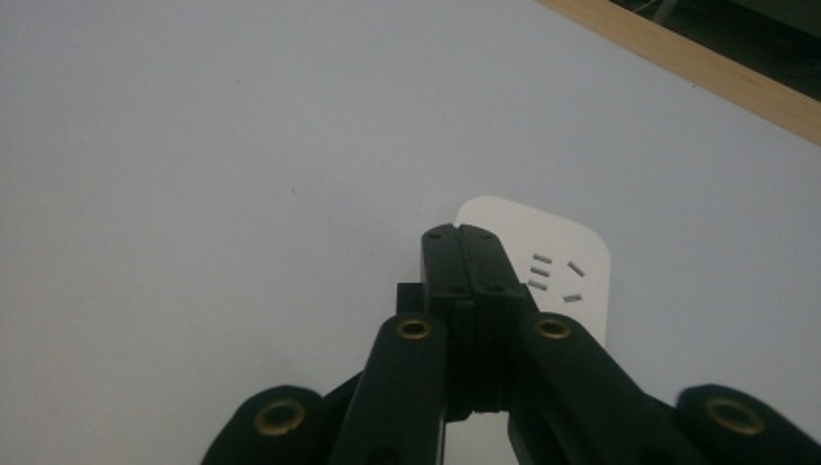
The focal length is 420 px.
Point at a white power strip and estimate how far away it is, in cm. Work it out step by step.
Location: (556, 250)
Edges: (458, 211), (606, 292)
Size in pixels = √((606 - 458)² + (292 - 211)²) = 169 px
True size ≈ 6.6 cm
Depth = focal length × true size / size in pixels = 420 × 6.6 / 169 = 16.4 cm
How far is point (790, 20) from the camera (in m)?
1.144
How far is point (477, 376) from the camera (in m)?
0.078
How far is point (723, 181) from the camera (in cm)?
24.7
